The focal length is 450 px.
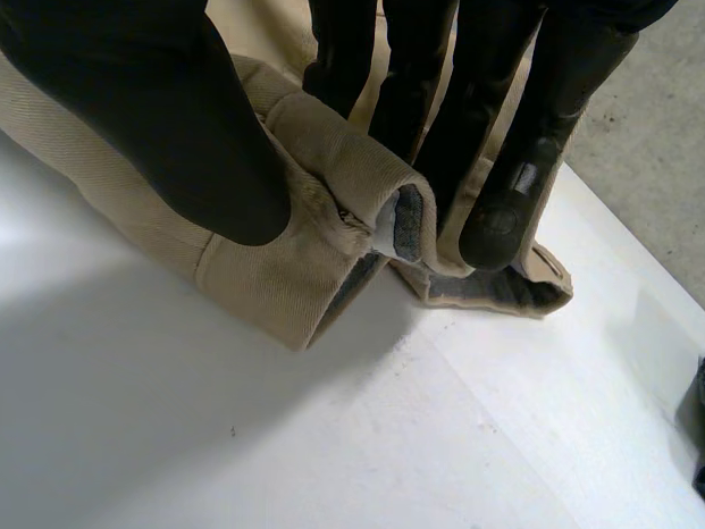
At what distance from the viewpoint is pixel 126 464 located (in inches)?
4.15

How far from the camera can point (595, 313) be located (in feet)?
1.094

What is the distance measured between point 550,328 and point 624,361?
85 millimetres

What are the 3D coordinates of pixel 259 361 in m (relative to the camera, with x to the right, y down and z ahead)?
(-0.030, 0.031, 0.143)

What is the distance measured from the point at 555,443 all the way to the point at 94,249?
209 millimetres

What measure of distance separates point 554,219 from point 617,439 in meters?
0.226

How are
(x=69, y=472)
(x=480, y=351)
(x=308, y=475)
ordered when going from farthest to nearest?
(x=480, y=351) > (x=308, y=475) > (x=69, y=472)

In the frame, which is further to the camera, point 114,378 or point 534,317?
point 534,317

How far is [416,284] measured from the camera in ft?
0.699

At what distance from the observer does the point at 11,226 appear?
4.81 inches

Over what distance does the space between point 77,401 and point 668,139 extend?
68.8 centimetres

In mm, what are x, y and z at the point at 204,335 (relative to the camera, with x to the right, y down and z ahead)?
(-45, 22, 137)

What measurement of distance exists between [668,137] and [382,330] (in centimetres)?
58.0

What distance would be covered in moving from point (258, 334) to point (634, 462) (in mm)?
221

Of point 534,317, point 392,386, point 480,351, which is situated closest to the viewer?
point 392,386

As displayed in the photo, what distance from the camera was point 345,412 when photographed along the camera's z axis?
15.0cm

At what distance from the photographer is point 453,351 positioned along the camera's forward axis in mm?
206

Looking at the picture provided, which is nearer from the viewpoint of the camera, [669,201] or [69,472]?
[69,472]

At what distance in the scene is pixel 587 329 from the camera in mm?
308

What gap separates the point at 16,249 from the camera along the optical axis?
119mm

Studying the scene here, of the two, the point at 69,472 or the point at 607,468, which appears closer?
the point at 69,472

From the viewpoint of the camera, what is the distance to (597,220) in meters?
0.528

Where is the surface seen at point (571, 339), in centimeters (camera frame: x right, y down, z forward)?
(14.0, 4.8, 28.5)
